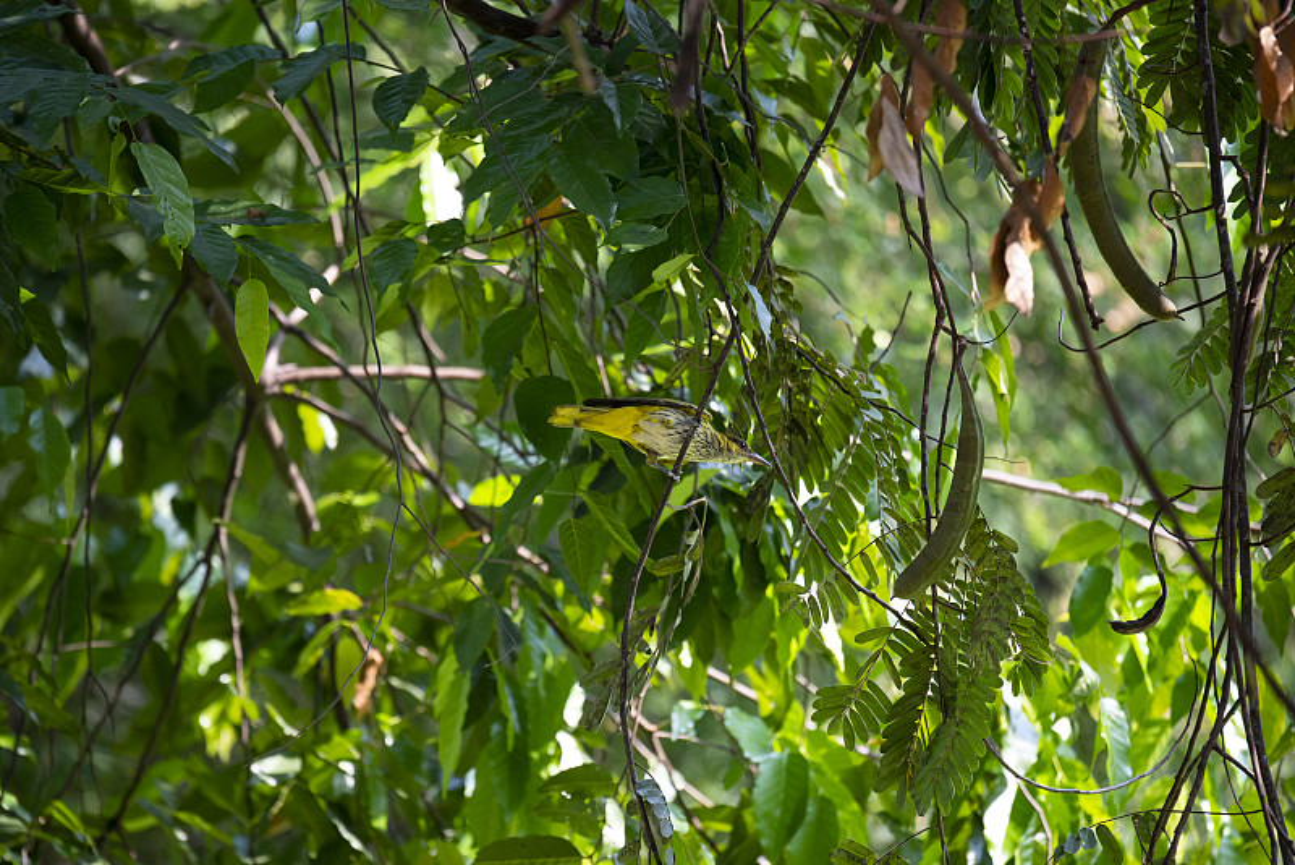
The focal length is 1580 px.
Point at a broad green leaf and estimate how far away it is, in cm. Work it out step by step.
Pixel: (174, 119)
Edge pixels: (112, 88), (237, 164)
Apparent span = √((237 - 112)² + (164 - 88)²) = 146 px
Real span ≈ 14.9 cm
Distance = focal length × real span / apparent span = 1580 × 14.9 / 146 = 161.2 cm
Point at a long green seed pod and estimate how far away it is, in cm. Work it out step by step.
Pixel: (1106, 217)
Edge pixels: (1093, 65), (1148, 315)
Apparent span = √((1148 - 1093)² + (315 - 65)²) = 256 px
Real span ≈ 22.8 cm
Distance = focal length × real span / apparent span = 1580 × 22.8 / 256 = 140.7 cm
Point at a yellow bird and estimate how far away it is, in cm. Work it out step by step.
Pixel: (656, 430)
Edge pixels: (556, 407), (768, 462)
Apparent span = √((768 - 556)² + (462 - 407)²) = 219 px
Real span ≈ 21.2 cm
Distance = focal length × real span / apparent span = 1580 × 21.2 / 219 = 152.9 cm
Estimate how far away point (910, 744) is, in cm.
152.8
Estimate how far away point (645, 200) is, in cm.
158.9
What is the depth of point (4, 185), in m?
1.729
